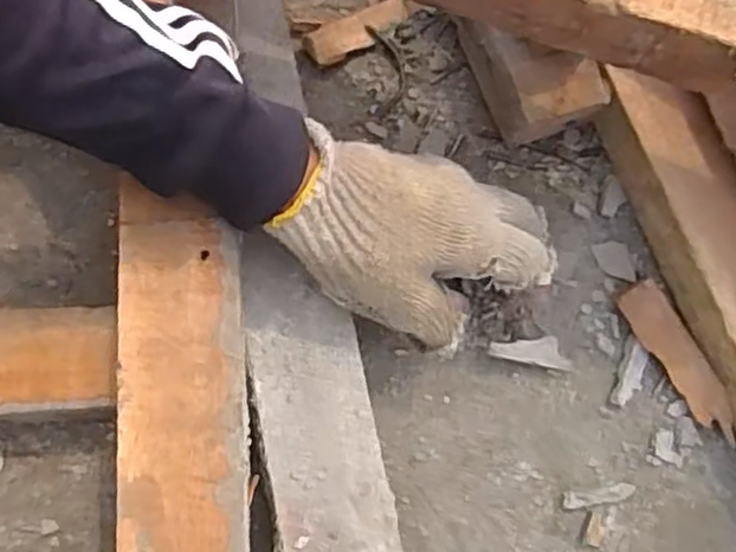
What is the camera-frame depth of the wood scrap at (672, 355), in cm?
45.8
